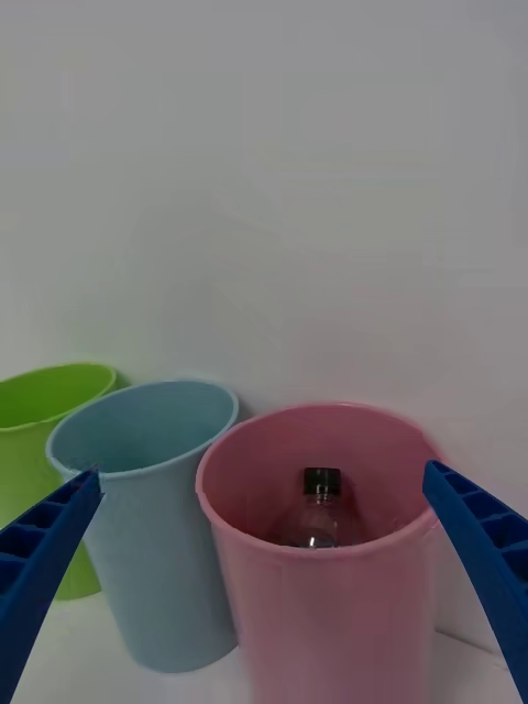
Give a pixel on the bottle, and its distance along the optical axis in centimeters. column 321, row 515, 36 centimeters
Distance of point column 62, row 91 from the lens? Measure in centimeters. Roughly is fine. 40 centimeters from the camera.
Where in the image do you see the pink bin, and how far from the camera (in centimeters)? column 318, row 627, 25 centimeters
Point column 463, row 662 is how far from the camera? Measure in centimeters. Roughly is fine. Somewhere near 37 centimeters.
